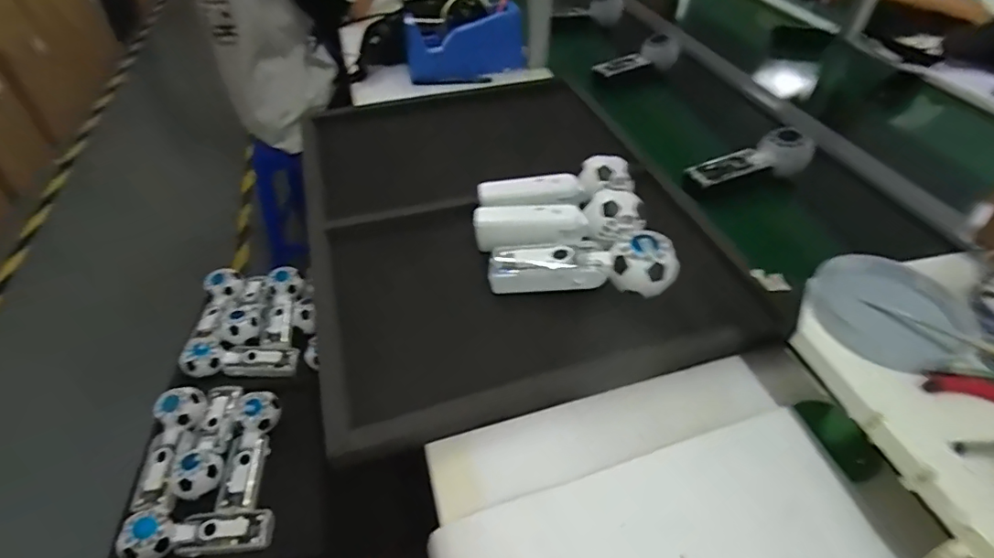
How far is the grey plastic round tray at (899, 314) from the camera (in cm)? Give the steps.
Endpoints: (808, 280), (993, 373)
Actual size ~ 15.5 cm
Size in pixels = sqrt((993 - 808)**2 + (373 - 280)**2) = 207 px
Focal length ~ 510 px
Distance from the camera = focal length * actual size / size in pixels = 510 * 15.5 / 207 = 38.2 cm
